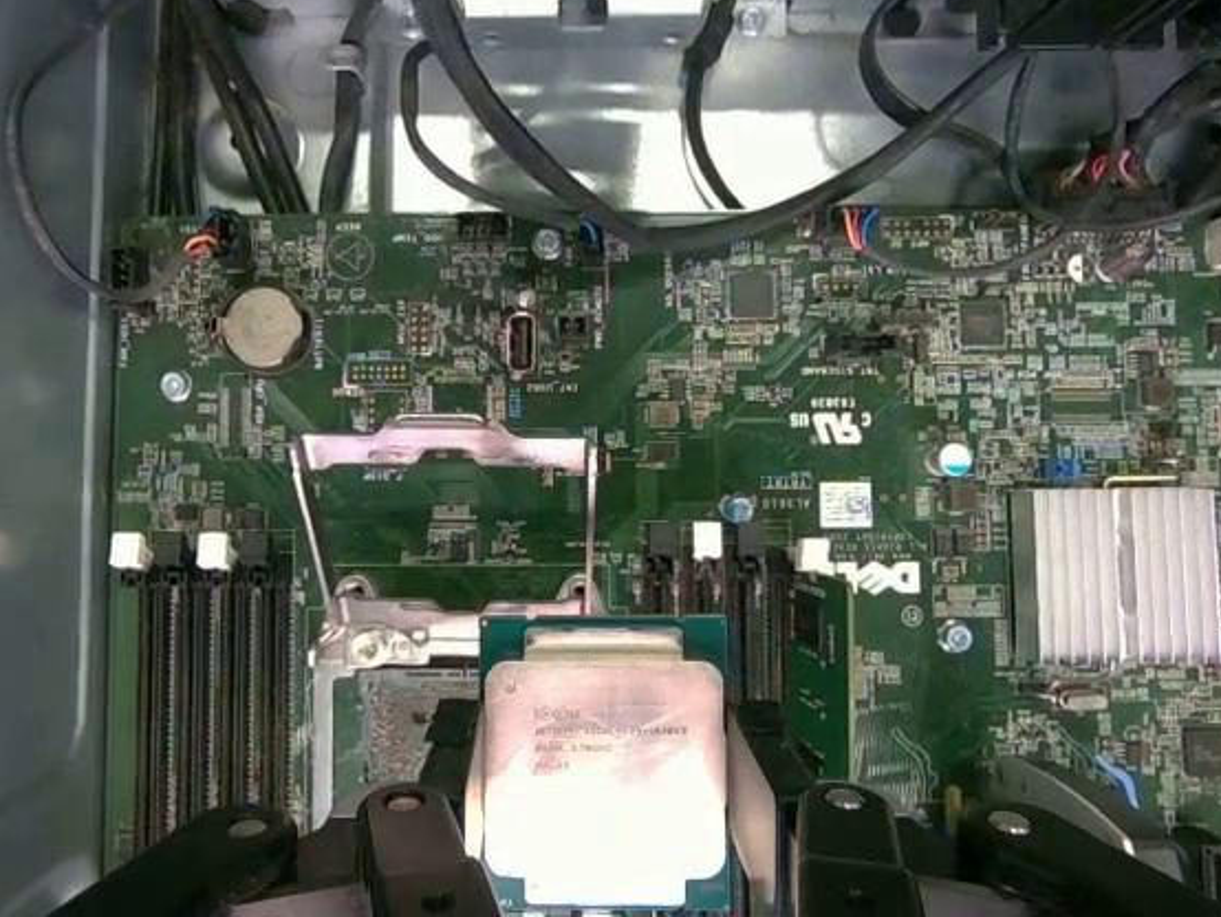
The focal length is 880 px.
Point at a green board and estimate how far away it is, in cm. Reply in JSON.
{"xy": [779, 375], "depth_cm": 22.0}
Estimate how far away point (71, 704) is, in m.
0.206
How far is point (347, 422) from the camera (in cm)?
22.0
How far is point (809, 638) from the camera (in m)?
0.196
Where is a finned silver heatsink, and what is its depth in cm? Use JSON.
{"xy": [1114, 563], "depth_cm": 20.6}
